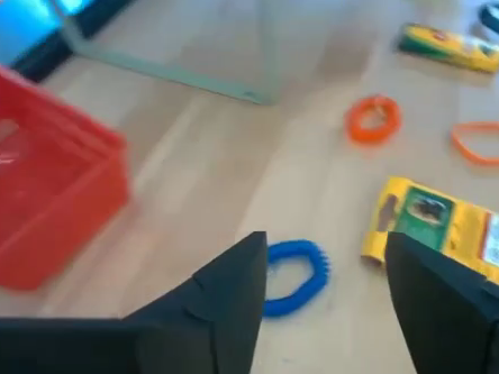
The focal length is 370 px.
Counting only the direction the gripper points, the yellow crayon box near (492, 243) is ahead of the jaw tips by 113 millimeters.
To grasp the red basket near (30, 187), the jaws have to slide left.
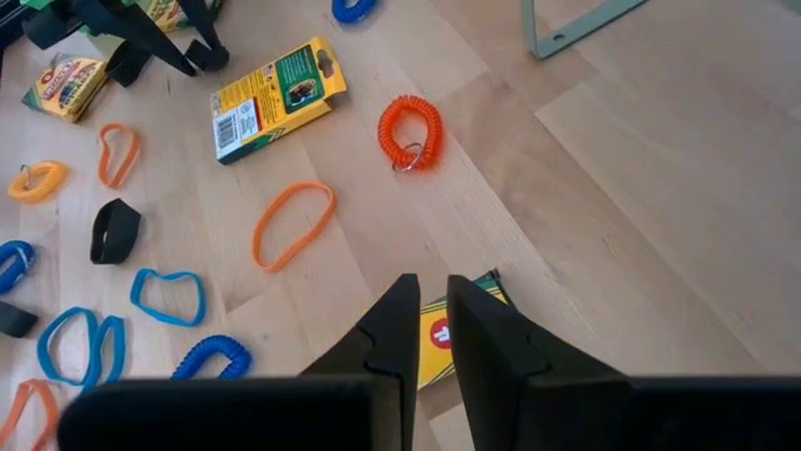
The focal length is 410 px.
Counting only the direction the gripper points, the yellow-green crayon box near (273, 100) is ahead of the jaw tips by 231 millimeters.
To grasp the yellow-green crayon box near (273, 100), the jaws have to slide left.
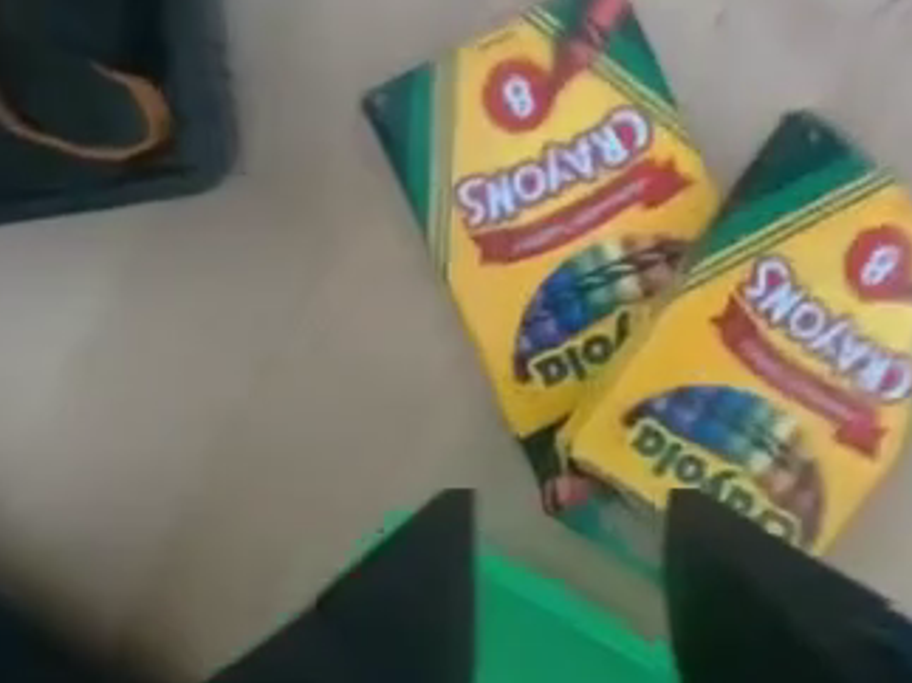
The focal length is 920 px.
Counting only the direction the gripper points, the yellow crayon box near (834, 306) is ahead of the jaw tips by 115 millimeters.
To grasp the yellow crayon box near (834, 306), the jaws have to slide right.
